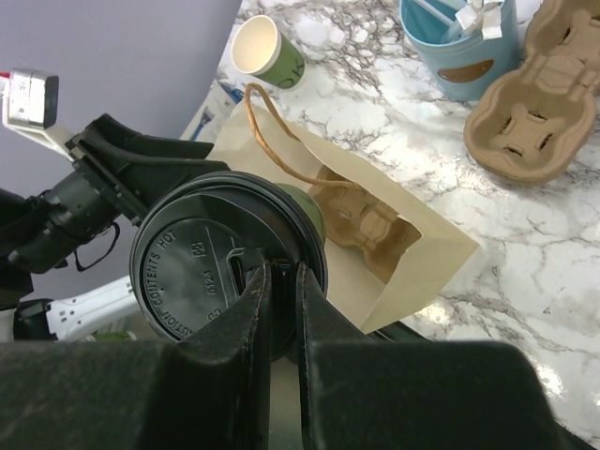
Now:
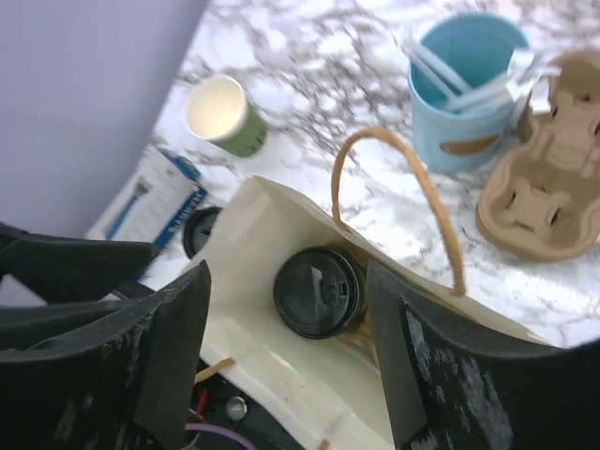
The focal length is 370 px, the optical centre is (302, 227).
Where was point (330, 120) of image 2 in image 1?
[360, 51]
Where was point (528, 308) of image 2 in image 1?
[515, 228]
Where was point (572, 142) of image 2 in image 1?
[563, 65]
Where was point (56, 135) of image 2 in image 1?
[141, 73]
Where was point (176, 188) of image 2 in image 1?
hidden
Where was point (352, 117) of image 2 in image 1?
[380, 48]
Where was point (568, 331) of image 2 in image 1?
[549, 251]
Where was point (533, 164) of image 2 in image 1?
[526, 89]
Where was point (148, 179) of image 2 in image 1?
[211, 109]
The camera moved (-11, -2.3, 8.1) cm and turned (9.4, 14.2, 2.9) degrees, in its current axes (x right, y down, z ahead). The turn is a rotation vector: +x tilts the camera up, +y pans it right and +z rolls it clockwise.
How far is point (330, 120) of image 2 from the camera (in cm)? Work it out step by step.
Match in image 1: (360, 51)
Lens distortion: small
With the camera's turn undone = (360, 51) rotated by (-9.4, -14.2, -2.9) degrees = (260, 121)
Shift in x = 260 − 330 = -70 px
Pixels from centre = 260 − 302 = -42 px
Depth = (focal length × move right − pixels from centre × move ahead) ÷ shift = (370 × (-11) − (-42) × 8.1) ÷ (-70) = (-4070 − (-340.2)) ÷ (-70) = -3729.8 ÷ (-70) = 53.3 cm
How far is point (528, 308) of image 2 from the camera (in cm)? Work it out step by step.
Match in image 1: (515, 228)
Lens distortion: small
With the camera's turn undone = (515, 228) rotated by (-9.4, -14.2, -2.9) degrees = (409, 279)
Shift in x = 409 − 528 = -119 px
Pixels from centre = 409 − 302 = 107 px
Depth = (focal length × move right − pixels from centre × move ahead) ÷ shift = (370 × (-11) − 107 × 8.1) ÷ (-119) = (-4070 − 866.7) ÷ (-119) = -4936.7 ÷ (-119) = 41.5 cm
